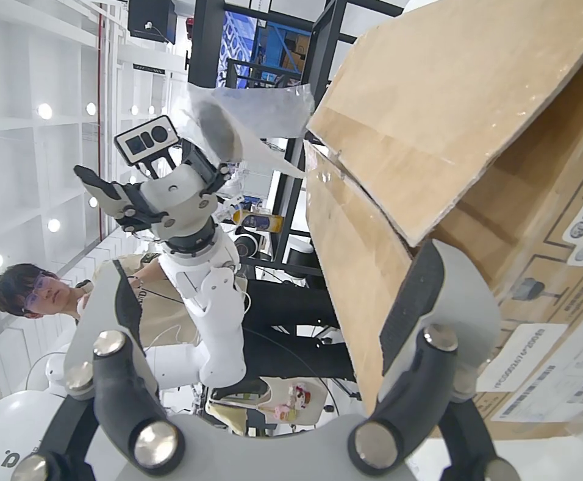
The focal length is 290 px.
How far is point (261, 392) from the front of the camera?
114.9 centimetres

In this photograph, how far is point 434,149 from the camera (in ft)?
0.405

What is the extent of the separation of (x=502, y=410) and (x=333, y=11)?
93.8 cm

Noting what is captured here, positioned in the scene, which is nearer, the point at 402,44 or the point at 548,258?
the point at 548,258

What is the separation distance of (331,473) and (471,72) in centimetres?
14.9

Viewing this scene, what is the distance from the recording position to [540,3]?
0.314 ft

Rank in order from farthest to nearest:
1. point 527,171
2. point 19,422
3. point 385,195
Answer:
point 19,422 > point 385,195 > point 527,171

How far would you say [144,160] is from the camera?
30.9 cm

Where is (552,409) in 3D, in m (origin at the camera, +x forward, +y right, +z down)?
(0.173, 0.159, 0.104)

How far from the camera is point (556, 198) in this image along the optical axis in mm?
97

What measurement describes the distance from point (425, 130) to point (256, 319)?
946 millimetres

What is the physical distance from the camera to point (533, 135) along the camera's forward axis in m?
0.105

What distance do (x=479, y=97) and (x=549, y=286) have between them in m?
0.082

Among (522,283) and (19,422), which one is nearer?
(522,283)

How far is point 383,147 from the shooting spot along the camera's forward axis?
0.167 m

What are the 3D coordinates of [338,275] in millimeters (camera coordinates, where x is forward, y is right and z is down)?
(255, 40, 33)

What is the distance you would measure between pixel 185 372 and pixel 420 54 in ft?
2.185

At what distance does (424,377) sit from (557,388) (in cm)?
16.6

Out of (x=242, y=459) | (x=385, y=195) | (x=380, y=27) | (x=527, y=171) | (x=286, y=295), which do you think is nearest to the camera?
(x=242, y=459)

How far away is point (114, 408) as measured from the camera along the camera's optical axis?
2.41 inches

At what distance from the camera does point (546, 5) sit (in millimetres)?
93

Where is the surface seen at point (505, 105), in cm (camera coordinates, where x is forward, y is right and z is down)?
(9.7, 7.4, -4.6)

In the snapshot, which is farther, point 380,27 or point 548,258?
point 380,27
